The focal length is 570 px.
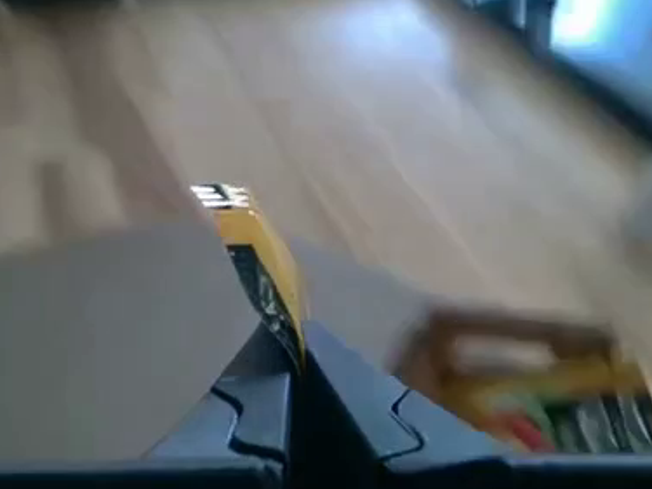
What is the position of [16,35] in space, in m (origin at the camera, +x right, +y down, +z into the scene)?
(-0.261, -0.177, 0.439)

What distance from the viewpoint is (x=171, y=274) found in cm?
29.4

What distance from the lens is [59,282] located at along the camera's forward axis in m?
0.27

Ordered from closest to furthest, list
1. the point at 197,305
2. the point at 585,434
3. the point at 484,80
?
1. the point at 585,434
2. the point at 197,305
3. the point at 484,80

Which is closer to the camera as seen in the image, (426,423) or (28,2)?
(426,423)

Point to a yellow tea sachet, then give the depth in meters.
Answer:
(259, 272), 0.104 meters

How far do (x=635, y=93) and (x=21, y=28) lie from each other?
0.54 m

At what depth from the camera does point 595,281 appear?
35.8cm

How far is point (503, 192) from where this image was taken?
407mm

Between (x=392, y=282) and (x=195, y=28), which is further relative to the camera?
(x=195, y=28)

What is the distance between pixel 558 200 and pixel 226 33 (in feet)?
1.02

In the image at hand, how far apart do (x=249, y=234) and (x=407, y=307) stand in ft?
0.71

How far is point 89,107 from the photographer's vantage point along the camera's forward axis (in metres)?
0.39

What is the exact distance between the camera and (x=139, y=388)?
9.54 inches

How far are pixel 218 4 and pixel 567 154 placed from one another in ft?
1.14

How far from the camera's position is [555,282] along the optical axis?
0.35 meters

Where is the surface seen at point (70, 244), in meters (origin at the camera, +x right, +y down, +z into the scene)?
(-0.142, 0.000, 0.294)

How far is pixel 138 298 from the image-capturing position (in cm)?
27.8
